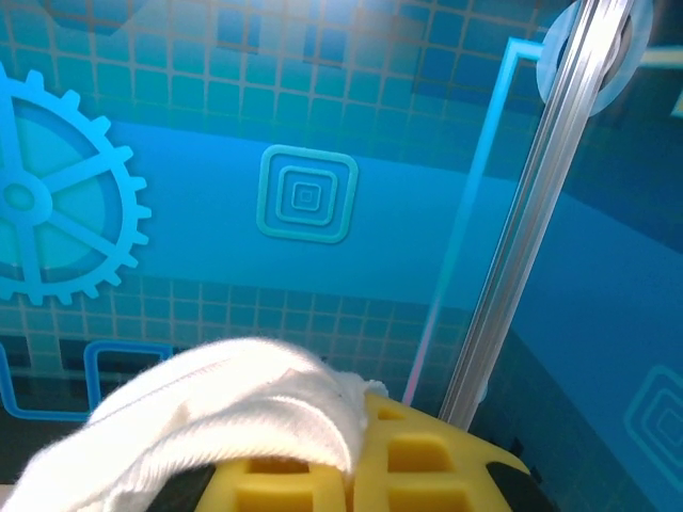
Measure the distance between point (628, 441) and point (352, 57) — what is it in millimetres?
452

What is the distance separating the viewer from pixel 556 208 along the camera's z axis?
0.49 metres

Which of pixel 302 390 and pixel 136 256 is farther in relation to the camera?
pixel 136 256

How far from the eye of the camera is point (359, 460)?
64 millimetres

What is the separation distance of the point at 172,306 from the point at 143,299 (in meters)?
0.04

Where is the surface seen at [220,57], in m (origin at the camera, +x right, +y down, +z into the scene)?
(-0.128, -0.212, 0.432)

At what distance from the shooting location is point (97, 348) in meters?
0.57

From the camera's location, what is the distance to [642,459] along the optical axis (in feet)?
1.14

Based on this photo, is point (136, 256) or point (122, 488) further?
point (136, 256)

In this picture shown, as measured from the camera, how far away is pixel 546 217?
0.50 m

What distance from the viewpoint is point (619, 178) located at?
1.320 feet

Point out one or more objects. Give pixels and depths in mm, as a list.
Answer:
- t-shirt (213, 394): 78 mm

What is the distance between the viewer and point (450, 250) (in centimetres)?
55.0

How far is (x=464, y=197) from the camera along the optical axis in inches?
20.47

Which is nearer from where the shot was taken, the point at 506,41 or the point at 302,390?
the point at 302,390

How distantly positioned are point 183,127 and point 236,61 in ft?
0.30

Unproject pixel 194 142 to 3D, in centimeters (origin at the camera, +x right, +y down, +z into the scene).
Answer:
(-16.7, -13.3, 46.7)

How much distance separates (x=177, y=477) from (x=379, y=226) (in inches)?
18.86
